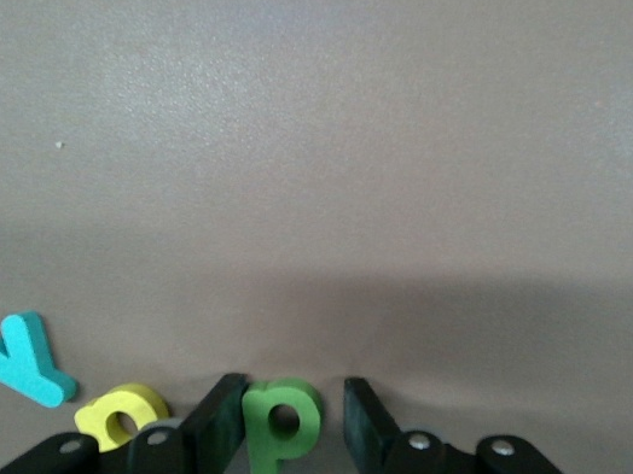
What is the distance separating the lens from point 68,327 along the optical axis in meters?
0.159

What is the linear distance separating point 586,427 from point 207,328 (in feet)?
0.421

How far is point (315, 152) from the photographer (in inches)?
5.88

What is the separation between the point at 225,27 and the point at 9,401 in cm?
14.6

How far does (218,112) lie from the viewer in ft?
0.494

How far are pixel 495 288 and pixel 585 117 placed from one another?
6.1cm

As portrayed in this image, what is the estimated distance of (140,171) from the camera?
15.4cm

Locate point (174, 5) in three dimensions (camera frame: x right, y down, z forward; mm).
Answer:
(-46, -74, 149)

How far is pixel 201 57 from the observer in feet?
0.491

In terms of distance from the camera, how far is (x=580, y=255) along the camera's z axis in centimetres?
14.6

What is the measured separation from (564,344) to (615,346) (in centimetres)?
1.6

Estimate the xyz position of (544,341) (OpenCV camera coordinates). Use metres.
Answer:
(0.074, 0.034, 0.149)

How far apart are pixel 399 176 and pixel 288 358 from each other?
7.0cm

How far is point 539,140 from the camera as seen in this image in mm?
144

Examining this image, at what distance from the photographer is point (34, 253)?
15.8cm

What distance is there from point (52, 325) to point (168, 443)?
0.238ft

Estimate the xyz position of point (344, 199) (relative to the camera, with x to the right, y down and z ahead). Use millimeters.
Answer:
(9, -12, 150)

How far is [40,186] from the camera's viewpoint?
15.6 centimetres
